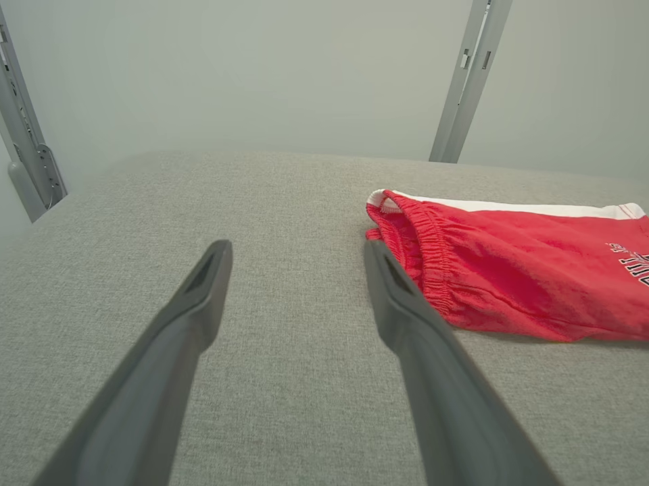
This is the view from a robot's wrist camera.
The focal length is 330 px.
[request] Is it the spot at pixel (541,117) or the gathered elastic waistband @ (424,250) that's closer to the camera?
[reply] The gathered elastic waistband @ (424,250).
[request] For the spot at pixel (397,140) and the spot at pixel (526,216), which is farther from the camera?
[reply] The spot at pixel (397,140).
[request] Need depth of the spot at pixel (96,366) from the camera.
[reply] 7.6 inches.
[request] How far from the camera would you say the spot at pixel (489,263) is?
[reply] 9.6 inches.
[request] For the log: distance between the gathered elastic waistband @ (424,250) and the spot at pixel (526,216)?
[reply] 5.8 inches.
[request] Let me know the depth of the spot at pixel (253,41).
[reply] 25.1 inches.
[request] How far is the spot at pixel (242,291) from me, looking through this camera?
[reply] 9.8 inches.
